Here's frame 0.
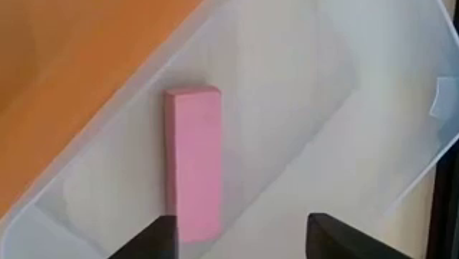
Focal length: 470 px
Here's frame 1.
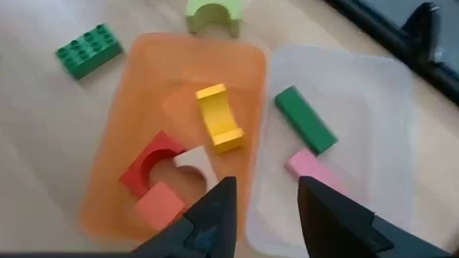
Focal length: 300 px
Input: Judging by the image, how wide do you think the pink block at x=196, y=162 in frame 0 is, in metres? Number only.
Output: 0.026
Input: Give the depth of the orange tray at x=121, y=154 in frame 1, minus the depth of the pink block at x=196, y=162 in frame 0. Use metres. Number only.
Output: 0.070
